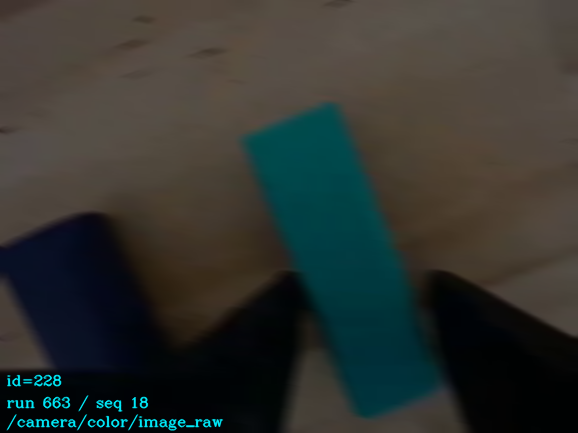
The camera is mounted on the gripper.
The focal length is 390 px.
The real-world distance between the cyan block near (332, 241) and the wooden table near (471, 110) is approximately 4.7 centimeters.
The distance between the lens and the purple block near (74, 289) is 9.2 centimeters.
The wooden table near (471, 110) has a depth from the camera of 8.9 centimeters.
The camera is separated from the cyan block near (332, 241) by 7.9 centimeters.
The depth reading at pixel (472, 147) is 9.0 centimeters.
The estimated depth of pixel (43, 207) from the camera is 10.3 centimeters.
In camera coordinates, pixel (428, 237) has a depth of 9.3 centimeters.
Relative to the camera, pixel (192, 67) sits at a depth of 9.5 centimeters.
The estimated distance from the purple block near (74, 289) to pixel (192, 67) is 5.7 centimeters.
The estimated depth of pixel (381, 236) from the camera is 7.9 centimeters.
